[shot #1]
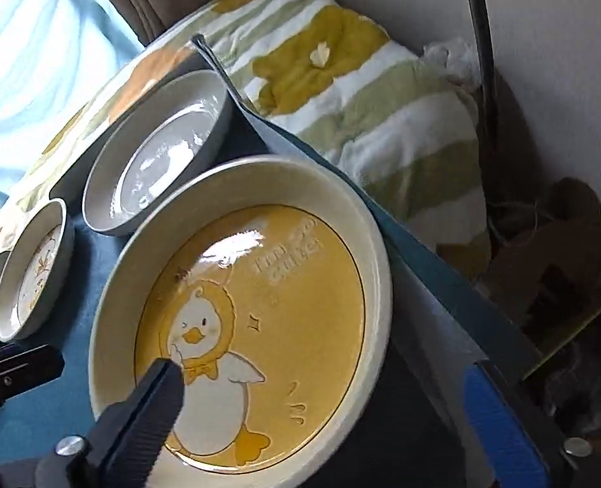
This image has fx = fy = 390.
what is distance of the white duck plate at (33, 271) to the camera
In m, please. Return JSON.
{"estimate_m": 0.407}
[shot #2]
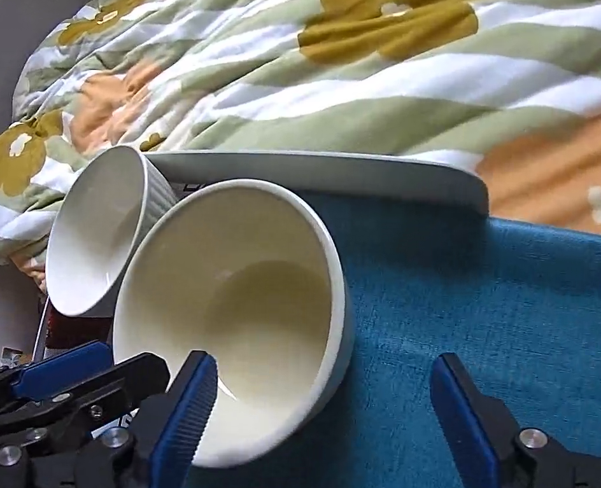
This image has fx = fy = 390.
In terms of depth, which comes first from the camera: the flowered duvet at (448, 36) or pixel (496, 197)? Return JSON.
{"estimate": "pixel (496, 197)"}
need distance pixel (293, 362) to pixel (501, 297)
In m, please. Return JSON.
{"estimate_m": 0.099}
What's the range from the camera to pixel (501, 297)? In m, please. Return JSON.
{"estimate_m": 0.150}
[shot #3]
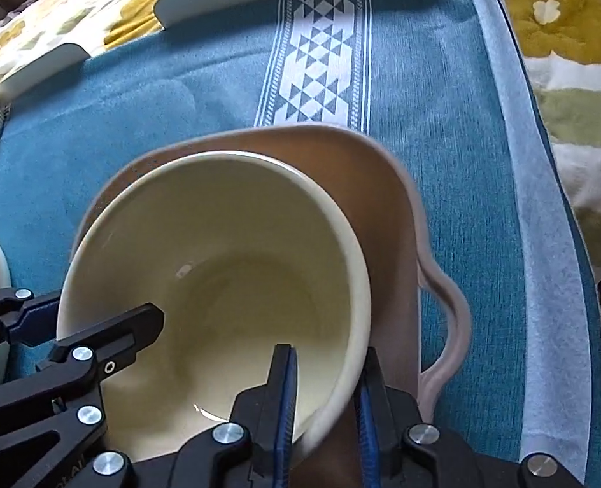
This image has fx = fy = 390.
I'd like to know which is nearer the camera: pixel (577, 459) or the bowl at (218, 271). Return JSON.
{"estimate": "pixel (577, 459)"}
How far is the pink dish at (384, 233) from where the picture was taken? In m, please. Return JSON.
{"estimate_m": 0.125}
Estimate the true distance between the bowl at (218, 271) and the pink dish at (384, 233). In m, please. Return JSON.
{"estimate_m": 0.074}
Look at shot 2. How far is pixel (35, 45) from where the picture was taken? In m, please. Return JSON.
{"estimate_m": 0.945}
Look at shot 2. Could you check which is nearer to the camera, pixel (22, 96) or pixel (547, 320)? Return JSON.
{"estimate": "pixel (547, 320)"}
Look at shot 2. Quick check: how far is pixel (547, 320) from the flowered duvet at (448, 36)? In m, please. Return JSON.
{"estimate_m": 0.418}
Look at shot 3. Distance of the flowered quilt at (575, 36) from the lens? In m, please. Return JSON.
{"estimate_m": 0.358}
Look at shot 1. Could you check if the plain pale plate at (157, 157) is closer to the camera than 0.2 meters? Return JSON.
{"estimate": false}
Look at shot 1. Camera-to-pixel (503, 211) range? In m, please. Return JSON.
{"estimate_m": 0.556}
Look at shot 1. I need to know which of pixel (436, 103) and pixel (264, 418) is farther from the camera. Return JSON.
{"estimate": "pixel (436, 103)"}
